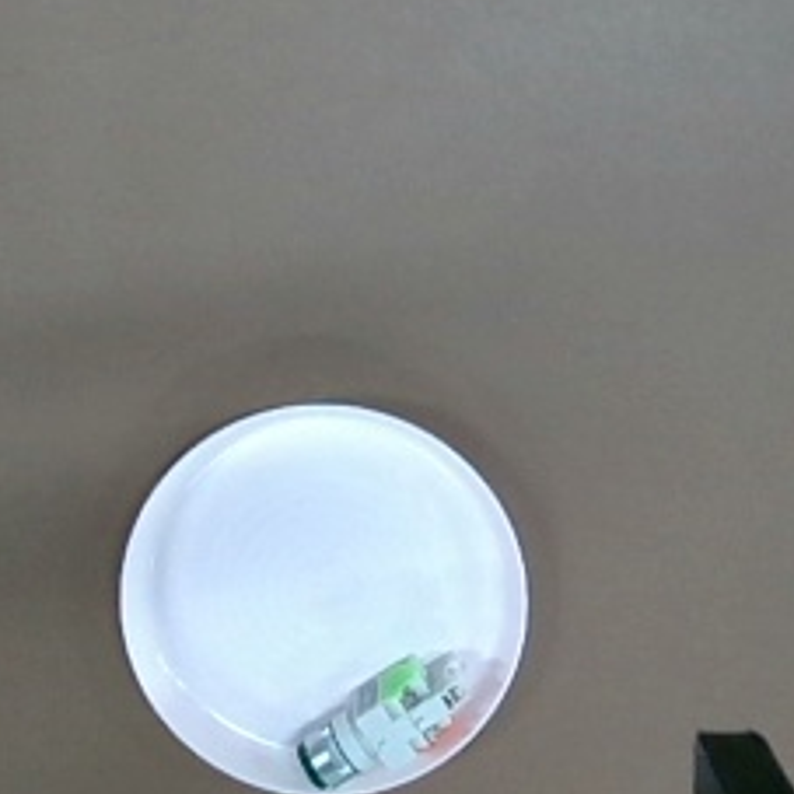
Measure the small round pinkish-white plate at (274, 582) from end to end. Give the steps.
Physical size ≈ 18.4 cm
Endpoints: (181, 459), (467, 745)
Size in pixels = √((467 - 181)² + (745 - 459)²) = 404 px
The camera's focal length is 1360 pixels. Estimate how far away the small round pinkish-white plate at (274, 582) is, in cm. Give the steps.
Distance = focal length × physical size / size in pixels = 1360 × 18.4 / 404 = 61.9 cm
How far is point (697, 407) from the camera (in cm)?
61.9
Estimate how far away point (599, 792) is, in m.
0.637
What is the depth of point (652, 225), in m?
0.611
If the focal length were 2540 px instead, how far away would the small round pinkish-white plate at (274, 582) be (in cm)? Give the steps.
Distance = focal length × physical size / size in pixels = 2540 × 18.4 / 404 = 115.7 cm
